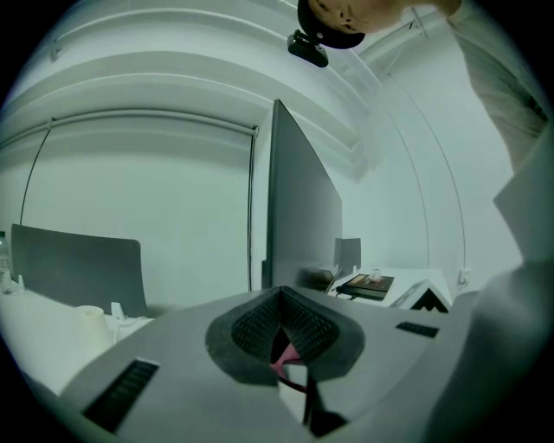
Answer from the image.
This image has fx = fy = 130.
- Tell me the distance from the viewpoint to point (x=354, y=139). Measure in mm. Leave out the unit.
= 1006
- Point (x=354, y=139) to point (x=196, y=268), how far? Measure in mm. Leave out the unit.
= 1580
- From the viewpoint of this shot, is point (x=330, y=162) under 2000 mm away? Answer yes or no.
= yes
